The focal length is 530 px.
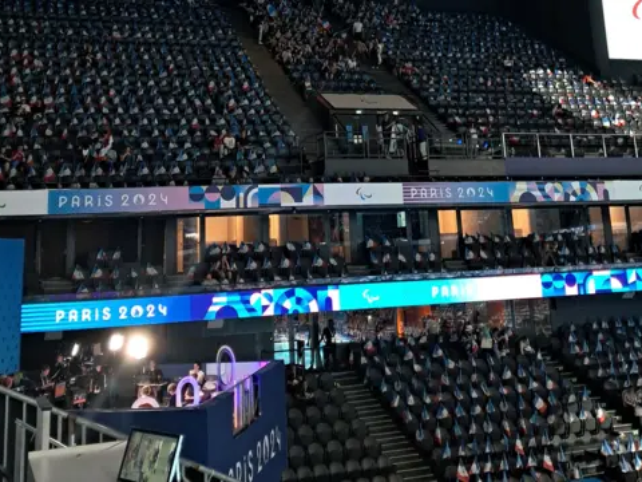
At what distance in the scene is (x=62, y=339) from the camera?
50.3 ft

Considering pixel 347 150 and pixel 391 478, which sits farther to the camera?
pixel 347 150

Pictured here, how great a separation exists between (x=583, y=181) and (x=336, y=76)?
11.6 m

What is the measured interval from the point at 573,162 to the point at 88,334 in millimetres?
17986

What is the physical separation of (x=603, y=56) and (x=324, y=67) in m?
17.0

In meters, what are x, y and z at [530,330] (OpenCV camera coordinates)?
(7.83, 3.33, 19.92)

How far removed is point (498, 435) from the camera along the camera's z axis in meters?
13.6

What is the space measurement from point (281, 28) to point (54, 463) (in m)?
26.6

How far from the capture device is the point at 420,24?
31595 mm

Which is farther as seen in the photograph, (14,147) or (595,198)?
(595,198)

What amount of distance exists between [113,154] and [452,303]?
460 inches

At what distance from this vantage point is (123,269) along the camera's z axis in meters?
14.7

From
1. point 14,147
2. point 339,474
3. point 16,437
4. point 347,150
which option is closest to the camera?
point 16,437

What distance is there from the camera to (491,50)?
99.1 feet

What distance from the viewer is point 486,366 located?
1635 centimetres

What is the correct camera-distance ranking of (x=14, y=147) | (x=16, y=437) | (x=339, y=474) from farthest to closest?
(x=14, y=147) > (x=339, y=474) > (x=16, y=437)

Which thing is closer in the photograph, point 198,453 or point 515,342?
point 198,453

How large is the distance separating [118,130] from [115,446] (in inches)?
617

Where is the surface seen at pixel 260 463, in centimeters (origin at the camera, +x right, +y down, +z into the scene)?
(-71, 261, 624)

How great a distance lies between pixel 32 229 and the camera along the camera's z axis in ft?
53.3

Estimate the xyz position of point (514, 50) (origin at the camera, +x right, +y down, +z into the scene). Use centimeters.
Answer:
(1116, -1100, 3072)

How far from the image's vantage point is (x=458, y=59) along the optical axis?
93.1 ft

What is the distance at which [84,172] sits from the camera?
1574 cm
